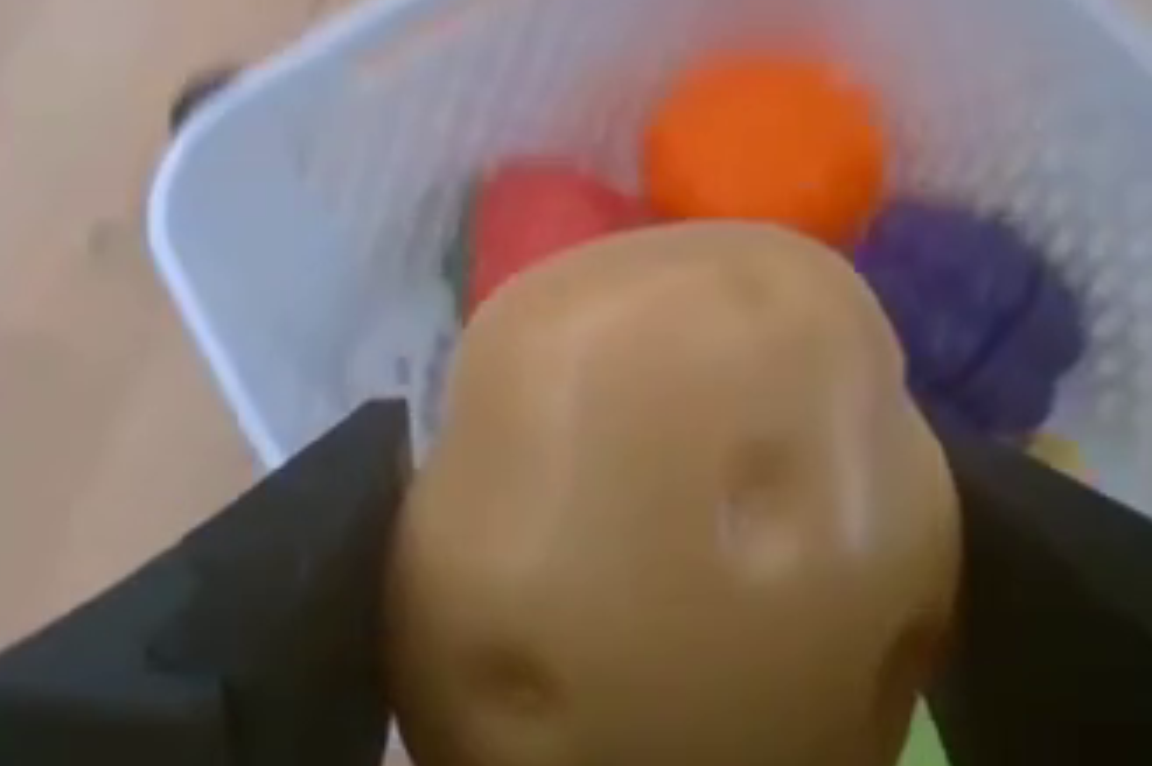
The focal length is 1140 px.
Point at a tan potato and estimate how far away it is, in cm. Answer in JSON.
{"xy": [677, 564], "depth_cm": 7.5}
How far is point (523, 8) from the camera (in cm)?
21.5
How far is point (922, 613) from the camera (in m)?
0.082
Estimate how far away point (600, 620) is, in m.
0.075
